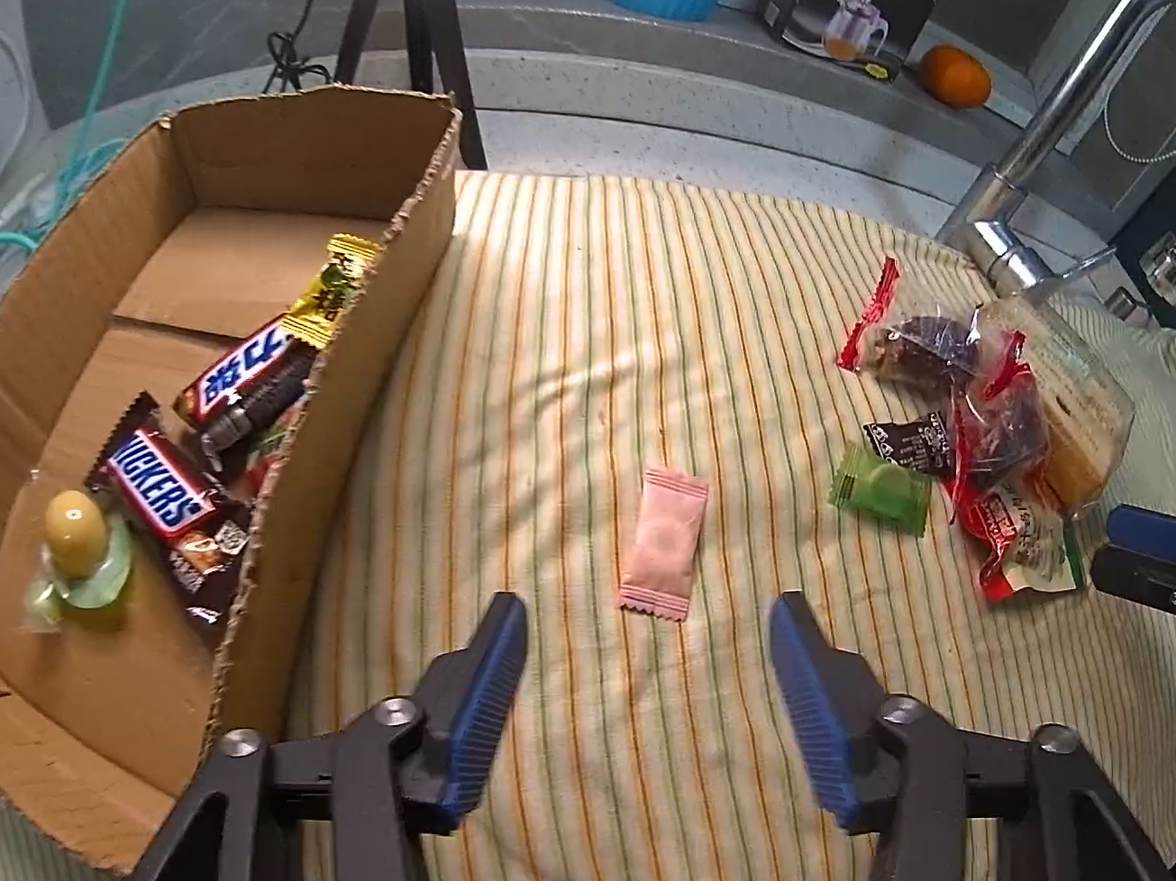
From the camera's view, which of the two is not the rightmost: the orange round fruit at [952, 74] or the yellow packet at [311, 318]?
the yellow packet

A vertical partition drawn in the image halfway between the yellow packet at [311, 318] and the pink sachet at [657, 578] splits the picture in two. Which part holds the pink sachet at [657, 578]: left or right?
right

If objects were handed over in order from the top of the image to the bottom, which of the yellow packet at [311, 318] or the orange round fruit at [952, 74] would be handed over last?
the yellow packet

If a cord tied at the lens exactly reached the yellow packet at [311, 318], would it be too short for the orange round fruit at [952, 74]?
yes

